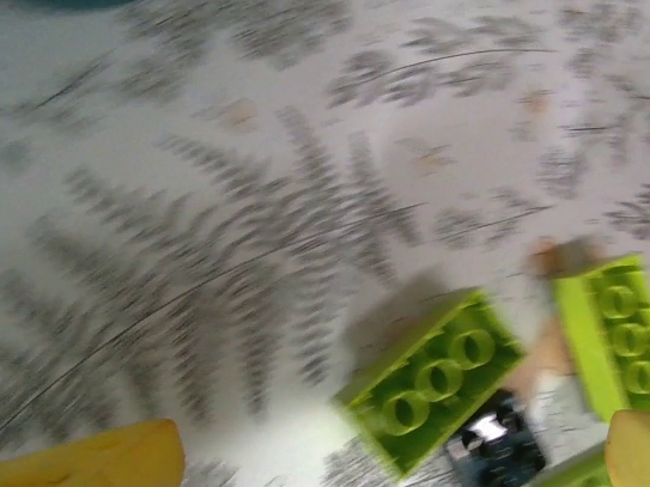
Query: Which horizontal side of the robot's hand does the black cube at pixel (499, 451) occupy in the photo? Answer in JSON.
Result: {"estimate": "right"}
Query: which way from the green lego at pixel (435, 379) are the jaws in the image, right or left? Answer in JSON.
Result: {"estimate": "left"}
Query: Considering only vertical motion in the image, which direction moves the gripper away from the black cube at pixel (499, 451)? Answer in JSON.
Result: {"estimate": "up"}
